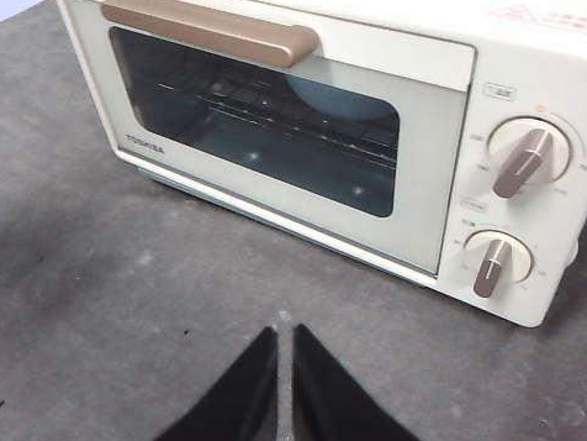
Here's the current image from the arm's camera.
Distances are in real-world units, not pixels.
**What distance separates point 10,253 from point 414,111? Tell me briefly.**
It comes to 343 mm.

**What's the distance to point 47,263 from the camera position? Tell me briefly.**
Estimated at 437 mm.

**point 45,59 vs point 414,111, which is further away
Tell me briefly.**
Point 45,59 is farther.

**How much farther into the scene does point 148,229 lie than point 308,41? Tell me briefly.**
Around 179 mm, I think.

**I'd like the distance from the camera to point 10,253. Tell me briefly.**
About 448 mm from the camera.

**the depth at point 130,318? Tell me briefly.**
About 395 mm from the camera.

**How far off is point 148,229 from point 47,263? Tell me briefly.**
Roughly 82 mm.

